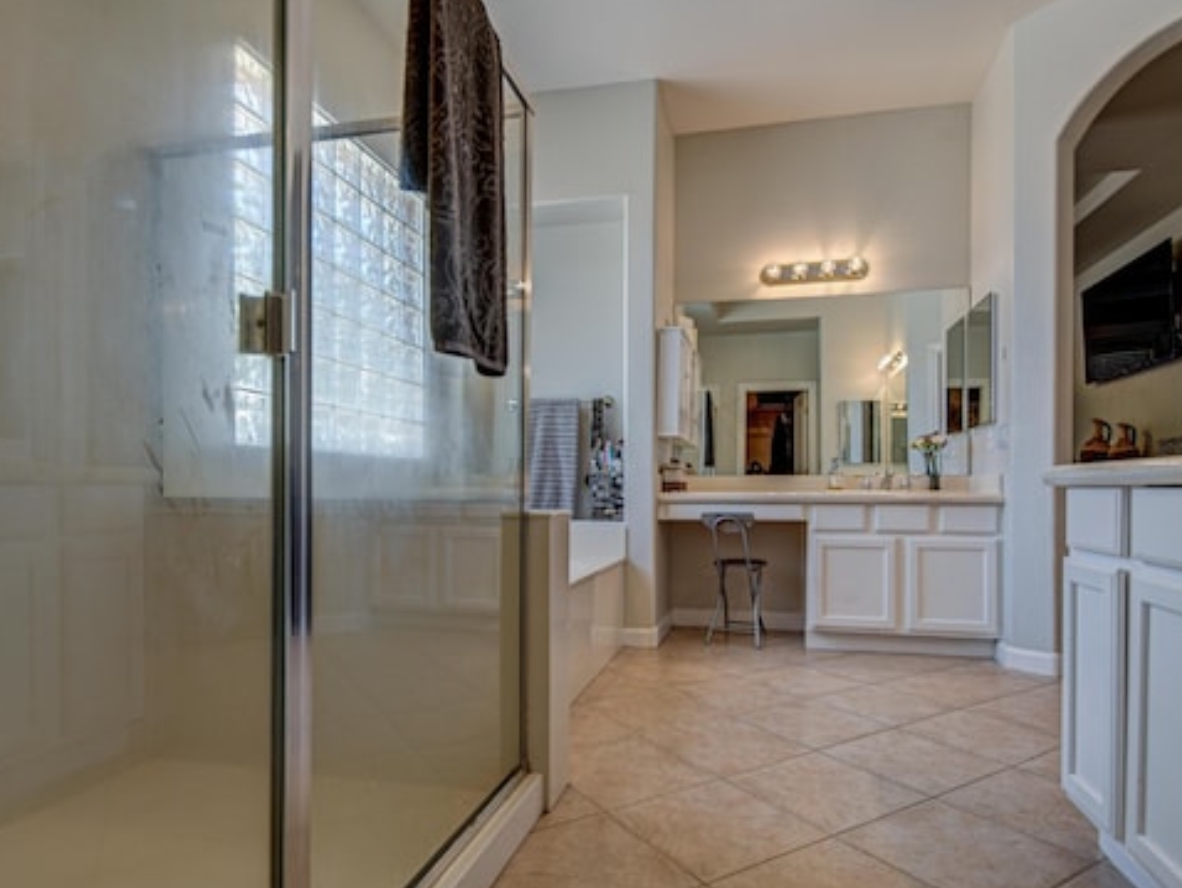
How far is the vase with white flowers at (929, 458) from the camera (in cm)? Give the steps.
Edges: (922, 435), (941, 489)
Real size ≈ 33.3 cm
Size in pixels = √((941 - 922)² + (489 - 435)²) = 57 px
Focal length ≈ 680 px
Distance from the camera = focal length × real size / size in pixels = 680 × 33.3 / 57 = 397.3 cm
